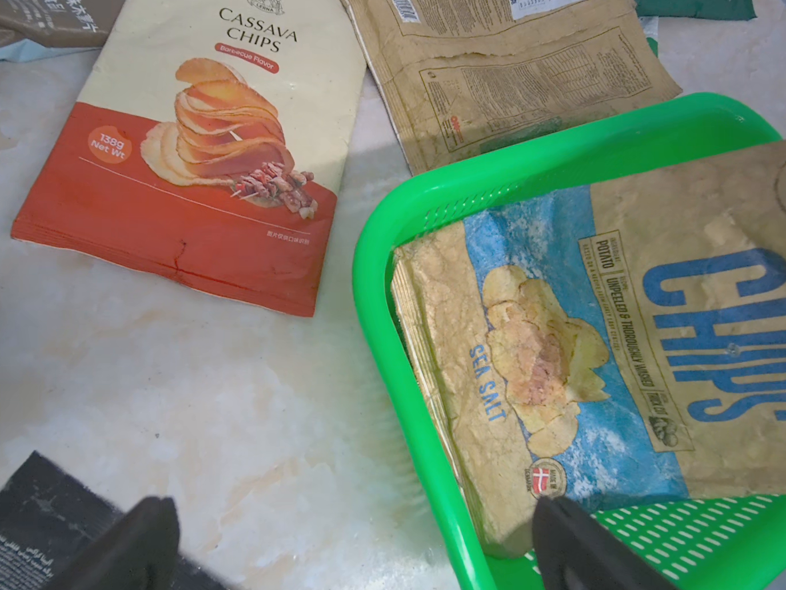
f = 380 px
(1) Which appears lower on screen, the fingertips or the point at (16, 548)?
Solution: the point at (16, 548)
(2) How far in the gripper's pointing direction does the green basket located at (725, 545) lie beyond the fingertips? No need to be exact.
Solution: 7 centimetres
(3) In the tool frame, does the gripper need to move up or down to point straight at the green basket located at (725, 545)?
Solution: down
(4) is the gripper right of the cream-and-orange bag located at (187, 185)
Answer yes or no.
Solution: yes
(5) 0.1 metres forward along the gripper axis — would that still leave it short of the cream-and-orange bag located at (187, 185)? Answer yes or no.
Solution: yes
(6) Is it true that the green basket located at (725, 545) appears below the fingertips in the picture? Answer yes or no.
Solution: yes
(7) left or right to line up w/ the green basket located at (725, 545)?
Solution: right
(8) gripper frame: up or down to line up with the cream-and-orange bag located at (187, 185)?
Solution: up
